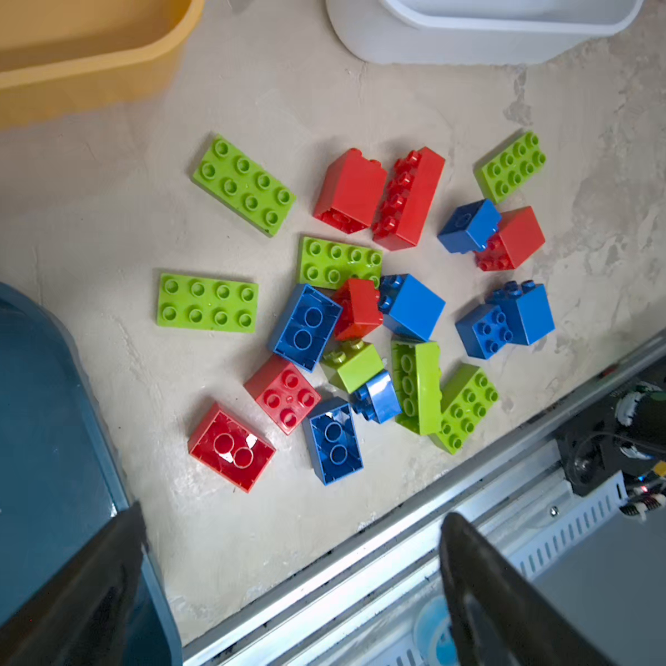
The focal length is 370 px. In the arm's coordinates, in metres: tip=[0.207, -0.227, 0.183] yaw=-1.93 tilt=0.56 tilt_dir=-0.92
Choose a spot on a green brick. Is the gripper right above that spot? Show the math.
Green brick: at (228, 174)
Spot straight below the gripper: (221, 405)
Gap right in the image ≈ 0.005 m
Gap up in the image ≈ 0.140 m
Image right, in the arm's axes = (cos(yaw), sin(yaw)) = (cos(-1.93), sin(-1.93)) = (-0.352, -0.936)
Image up, in the arm's axes = (-sin(yaw), cos(yaw)) = (0.936, -0.352)
Move = gap right × image right + gap up × image up = 0.005 × (-0.352, -0.936) + 0.140 × (0.936, -0.352) = (0.129, -0.054) m
New position = tip + move = (0.207, -0.227) + (0.129, -0.054) = (0.336, -0.281) m
Distance to move = √(0.129² + (-0.054)²) = 0.140 m
Lined up (within 0.02 m)? 0.140 ≥ 0.02, so no
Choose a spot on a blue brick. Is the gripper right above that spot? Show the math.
Blue brick: at (306, 324)
Spot straight below the gripper: (221, 405)
Gap right in the image ≈ 0.056 m
Gap up in the image ≈ 0.049 m
Image right, in the arm's axes = (cos(yaw), sin(yaw)) = (cos(-1.93), sin(-1.93)) = (-0.352, -0.936)
Image up, in the arm's axes = (-sin(yaw), cos(yaw)) = (0.936, -0.352)
Move = gap right × image right + gap up × image up = 0.056 × (-0.352, -0.936) + 0.049 × (0.936, -0.352) = (0.026, -0.070) m
New position = tip + move = (0.207, -0.227) + (0.026, -0.070) = (0.233, -0.297) m
Distance to move = √(0.026² + (-0.070)²) = 0.075 m
Lined up (within 0.02 m)? 0.075 ≥ 0.02, so no
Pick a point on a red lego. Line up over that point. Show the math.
Red lego: at (225, 445)
Spot straight below the gripper: (221, 405)
Gap right in the image ≈ 0.002 m
Gap up in the image ≈ -0.025 m
Image right, in the arm's axes = (cos(yaw), sin(yaw)) = (cos(-1.93), sin(-1.93)) = (-0.352, -0.936)
Image up, in the arm's axes = (-sin(yaw), cos(yaw)) = (0.936, -0.352)
Move = gap right × image right + gap up × image up = 0.002 × (-0.352, -0.936) + (-0.025) × (0.936, -0.352) = (-0.024, 0.007) m
New position = tip + move = (0.207, -0.227) + (-0.024, 0.007) = (0.183, -0.220) m
Distance to move = √((-0.024)² + 0.007²) = 0.025 m
Lined up before moving (within 0.02 m)? 0.025 ≥ 0.02, so no
